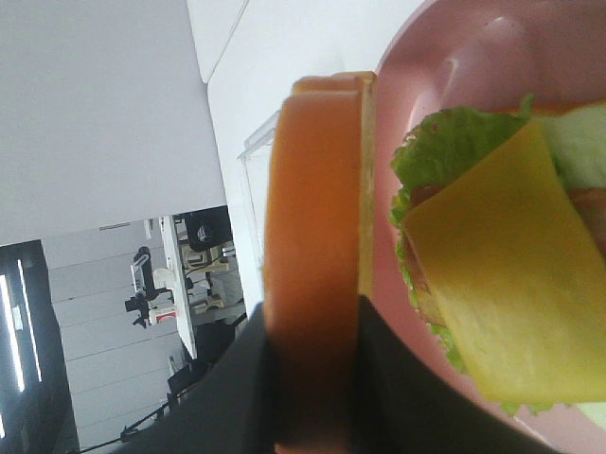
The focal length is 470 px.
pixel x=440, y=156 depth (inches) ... 7.5
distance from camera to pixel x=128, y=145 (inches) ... 30.0
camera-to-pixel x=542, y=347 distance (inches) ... 6.1
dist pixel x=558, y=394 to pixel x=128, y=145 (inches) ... 28.6
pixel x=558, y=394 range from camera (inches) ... 6.2
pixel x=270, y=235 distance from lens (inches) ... 3.4
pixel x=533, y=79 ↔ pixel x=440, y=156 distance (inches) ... 1.7
